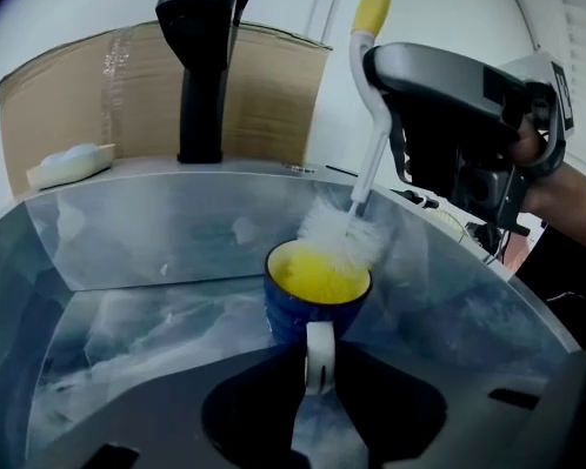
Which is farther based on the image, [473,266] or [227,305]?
[227,305]

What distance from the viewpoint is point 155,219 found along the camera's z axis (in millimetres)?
151

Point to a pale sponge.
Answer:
[71,165]

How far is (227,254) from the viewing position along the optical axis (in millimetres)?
198

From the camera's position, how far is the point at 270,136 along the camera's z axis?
0.882ft

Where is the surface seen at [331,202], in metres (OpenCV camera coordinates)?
(0.044, -0.038, 0.206)

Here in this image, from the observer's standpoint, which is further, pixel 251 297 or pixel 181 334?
pixel 251 297

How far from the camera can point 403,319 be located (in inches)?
6.62

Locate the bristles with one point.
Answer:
(343,234)

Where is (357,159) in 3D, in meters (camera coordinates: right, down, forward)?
(0.218, -0.269, 0.582)

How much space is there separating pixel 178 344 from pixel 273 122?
1.013ft

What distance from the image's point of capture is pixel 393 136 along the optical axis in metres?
0.12

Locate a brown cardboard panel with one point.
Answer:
(270, 82)

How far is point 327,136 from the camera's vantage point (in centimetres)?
51.2

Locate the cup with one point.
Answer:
(314, 294)

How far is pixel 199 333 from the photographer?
0.15 meters

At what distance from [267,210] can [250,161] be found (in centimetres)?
9.0

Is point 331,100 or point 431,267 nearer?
point 431,267

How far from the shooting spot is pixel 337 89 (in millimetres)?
438

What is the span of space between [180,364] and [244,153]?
0.28 metres

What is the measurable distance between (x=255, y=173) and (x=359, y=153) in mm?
534
